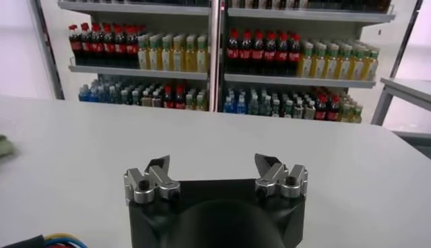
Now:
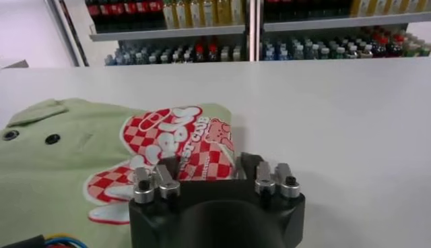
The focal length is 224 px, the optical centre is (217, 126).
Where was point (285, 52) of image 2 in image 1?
[242, 100]
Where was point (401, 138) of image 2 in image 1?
[233, 177]
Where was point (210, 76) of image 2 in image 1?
[135, 118]
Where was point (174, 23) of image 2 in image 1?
[146, 65]
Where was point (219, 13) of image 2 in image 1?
[187, 62]
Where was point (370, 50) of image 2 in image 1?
[313, 105]
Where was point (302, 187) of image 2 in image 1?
hidden
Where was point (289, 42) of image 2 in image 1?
[248, 91]
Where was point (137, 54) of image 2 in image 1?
[110, 87]
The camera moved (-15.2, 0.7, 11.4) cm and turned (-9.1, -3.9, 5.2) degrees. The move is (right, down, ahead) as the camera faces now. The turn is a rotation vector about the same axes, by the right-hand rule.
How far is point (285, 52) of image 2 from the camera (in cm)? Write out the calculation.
In image 1: (242, 100)
Lens distortion: small
With the camera's turn undone = (242, 100) rotated by (9.1, 3.9, -5.2) degrees = (254, 60)
Disparity in x = 254 - 285 = -31 px
Pixels from centre = 254 - 217 = 37 px
Depth = (focal length · move right - pixels from centre · move ahead) / disparity = (224 · (-15.2) - 37 · 11.4) / (-31) = (-3404.8 - 421.8) / (-31) = -3826.6 / (-31) = 123.4 cm
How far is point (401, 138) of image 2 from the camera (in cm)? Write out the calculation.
In image 1: (233, 177)
Lens distortion: small
With the camera's turn undone = (233, 177) rotated by (9.1, 3.9, -5.2) degrees = (251, 139)
Disparity in x = 251 - 401 = -150 px
Pixels from centre = 251 - 217 = 34 px
Depth = (focal length · move right - pixels from centre · move ahead) / disparity = (224 · (-15.2) - 34 · 11.4) / (-150) = (-3404.8 - 387.6) / (-150) = -3792.4 / (-150) = 25.3 cm
